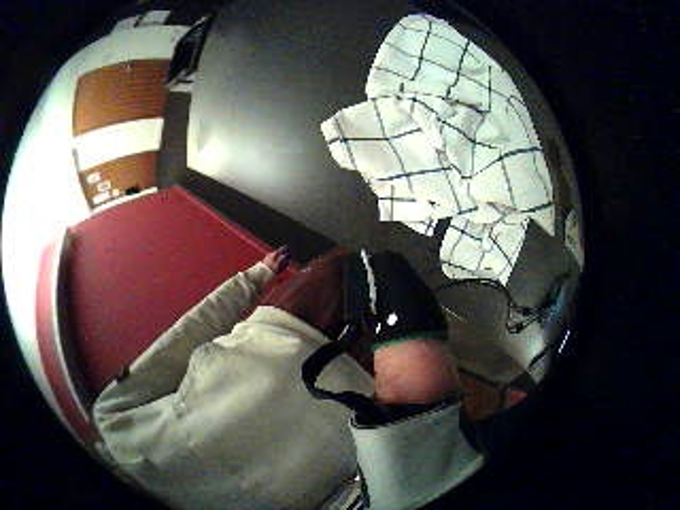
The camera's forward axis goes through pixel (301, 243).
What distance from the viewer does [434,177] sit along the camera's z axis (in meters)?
0.179

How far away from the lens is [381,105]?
0.168m

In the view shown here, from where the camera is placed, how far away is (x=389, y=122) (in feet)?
0.581

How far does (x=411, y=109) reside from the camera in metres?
0.152

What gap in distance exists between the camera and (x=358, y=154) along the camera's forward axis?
0.207 metres

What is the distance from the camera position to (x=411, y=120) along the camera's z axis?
161 millimetres

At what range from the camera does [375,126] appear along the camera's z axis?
0.614 ft

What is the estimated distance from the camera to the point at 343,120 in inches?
7.71

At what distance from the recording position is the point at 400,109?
0.159 m
